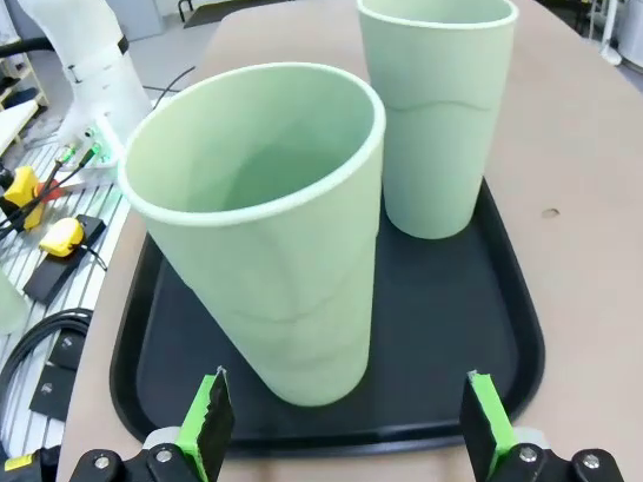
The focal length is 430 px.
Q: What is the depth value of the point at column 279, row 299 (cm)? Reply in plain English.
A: 13.3 centimetres from the camera.
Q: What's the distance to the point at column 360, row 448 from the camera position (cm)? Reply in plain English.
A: Around 19.5 centimetres.
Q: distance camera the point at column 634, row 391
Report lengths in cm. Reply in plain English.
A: Depth: 19.6 centimetres.
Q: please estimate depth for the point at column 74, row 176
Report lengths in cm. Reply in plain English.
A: It's 63.2 centimetres away.
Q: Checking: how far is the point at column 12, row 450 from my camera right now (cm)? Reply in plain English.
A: Estimated at 35.7 centimetres.
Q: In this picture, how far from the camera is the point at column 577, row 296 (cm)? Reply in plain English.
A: I'd say 24.7 centimetres.
